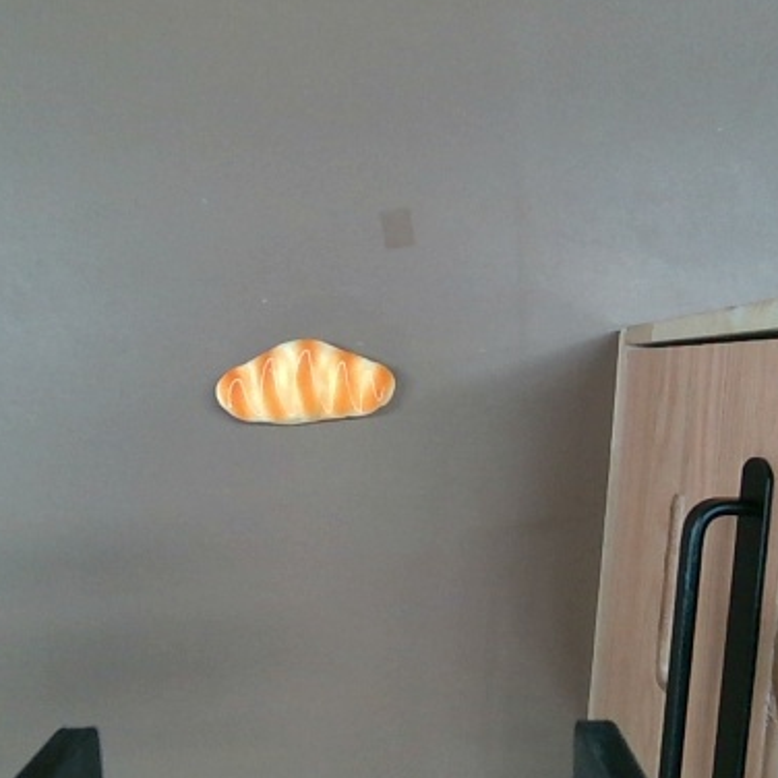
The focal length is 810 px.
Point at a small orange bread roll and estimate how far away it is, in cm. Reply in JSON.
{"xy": [307, 381], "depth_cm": 60.2}
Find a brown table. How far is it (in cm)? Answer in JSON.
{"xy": [38, 245], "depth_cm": 62.7}
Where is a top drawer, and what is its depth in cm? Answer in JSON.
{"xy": [719, 557], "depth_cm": 43.1}
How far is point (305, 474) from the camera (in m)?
0.642
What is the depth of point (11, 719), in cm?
65.9
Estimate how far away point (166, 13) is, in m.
0.612
